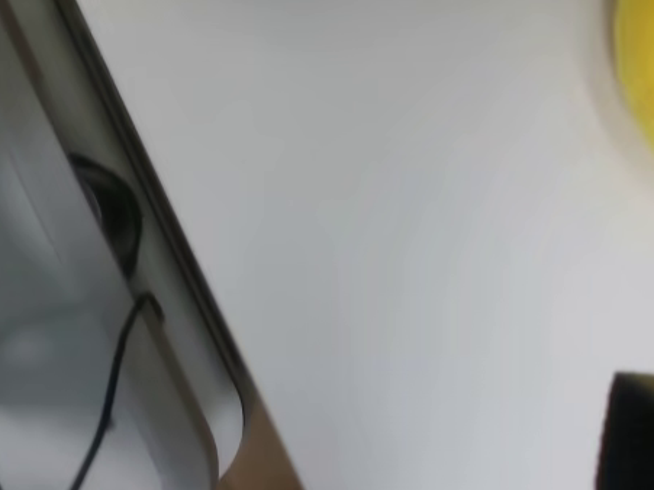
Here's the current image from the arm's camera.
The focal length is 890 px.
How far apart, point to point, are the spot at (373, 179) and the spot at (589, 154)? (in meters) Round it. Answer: Somewhere around 0.08 meters.
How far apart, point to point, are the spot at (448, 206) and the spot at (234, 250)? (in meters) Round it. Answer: Somewhere around 0.08 meters.
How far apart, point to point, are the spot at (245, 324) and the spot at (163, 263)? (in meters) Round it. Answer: Somewhere around 0.36 meters.
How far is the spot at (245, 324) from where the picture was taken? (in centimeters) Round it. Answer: The camera is 35 centimeters from the spot at (245, 324).
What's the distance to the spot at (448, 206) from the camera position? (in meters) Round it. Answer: About 0.34 meters from the camera.
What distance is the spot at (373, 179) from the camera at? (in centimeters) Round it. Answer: Roughly 34 centimeters from the viewpoint.
